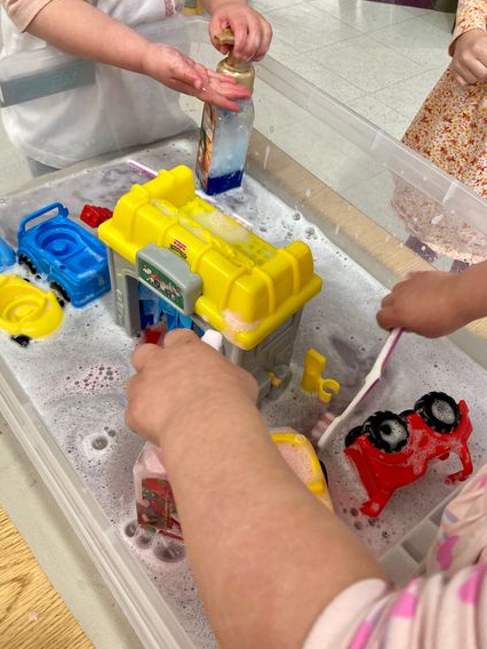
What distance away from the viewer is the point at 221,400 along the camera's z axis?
0.31 meters

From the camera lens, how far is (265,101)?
81 centimetres

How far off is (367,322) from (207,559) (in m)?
0.48

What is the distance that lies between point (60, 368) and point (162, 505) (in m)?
0.21

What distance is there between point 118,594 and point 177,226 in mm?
312

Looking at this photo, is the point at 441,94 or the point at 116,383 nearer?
the point at 116,383

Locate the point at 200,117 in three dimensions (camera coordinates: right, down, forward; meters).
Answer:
(-0.06, -0.30, 0.86)

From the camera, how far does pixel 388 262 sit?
76cm

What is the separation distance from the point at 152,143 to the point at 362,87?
2.89 ft

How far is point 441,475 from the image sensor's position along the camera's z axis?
587 millimetres

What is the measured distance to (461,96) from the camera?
764 millimetres

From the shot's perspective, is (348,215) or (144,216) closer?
(144,216)

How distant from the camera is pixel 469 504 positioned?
1.16 feet

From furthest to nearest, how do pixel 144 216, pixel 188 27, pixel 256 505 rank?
pixel 188 27 → pixel 144 216 → pixel 256 505

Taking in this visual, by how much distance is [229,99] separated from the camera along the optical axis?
645 mm

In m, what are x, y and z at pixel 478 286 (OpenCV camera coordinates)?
(0.19, -0.03, 0.49)

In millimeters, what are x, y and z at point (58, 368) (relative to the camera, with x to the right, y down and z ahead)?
(-191, 45, 609)

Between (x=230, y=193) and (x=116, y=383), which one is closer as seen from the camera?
(x=116, y=383)

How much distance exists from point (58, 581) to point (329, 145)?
0.59 meters

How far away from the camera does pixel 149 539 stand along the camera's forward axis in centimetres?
51

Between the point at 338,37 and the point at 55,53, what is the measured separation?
1282 mm

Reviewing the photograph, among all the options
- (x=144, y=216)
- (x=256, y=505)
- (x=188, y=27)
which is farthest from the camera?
(x=188, y=27)

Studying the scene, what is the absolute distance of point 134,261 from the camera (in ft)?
1.77
